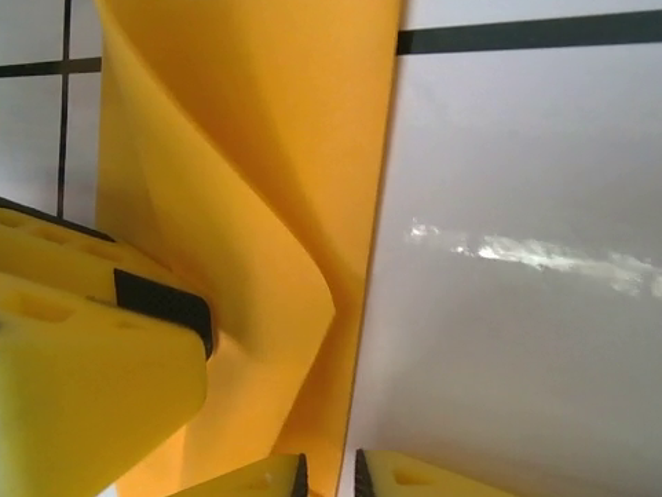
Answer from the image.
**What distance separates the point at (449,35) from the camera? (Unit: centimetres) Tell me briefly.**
Measured from the camera, the point at (449,35) is 8.7cm away.

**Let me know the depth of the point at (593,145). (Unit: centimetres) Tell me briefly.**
From where the picture was taken, the point at (593,145) is about 7.5cm away.

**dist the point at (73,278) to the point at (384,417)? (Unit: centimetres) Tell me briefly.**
Taking depth into account, the point at (73,278) and the point at (384,417) are 7.2cm apart.

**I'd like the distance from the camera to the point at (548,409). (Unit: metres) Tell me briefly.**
The range from the camera to the point at (548,409) is 0.079m.

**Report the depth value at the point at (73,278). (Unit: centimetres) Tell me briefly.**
From the lens, the point at (73,278) is about 11.5cm away.

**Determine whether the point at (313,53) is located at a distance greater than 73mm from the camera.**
yes

